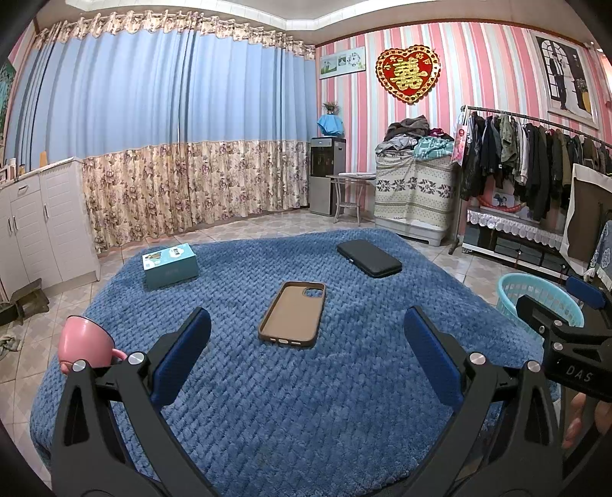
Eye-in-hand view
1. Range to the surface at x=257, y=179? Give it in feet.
9.1
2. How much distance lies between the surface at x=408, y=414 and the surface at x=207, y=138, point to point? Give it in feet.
8.7
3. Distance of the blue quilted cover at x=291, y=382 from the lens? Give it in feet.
0.7
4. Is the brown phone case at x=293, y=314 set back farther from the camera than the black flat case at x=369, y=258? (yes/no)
No.
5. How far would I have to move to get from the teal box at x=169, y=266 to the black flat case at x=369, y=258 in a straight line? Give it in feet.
1.3
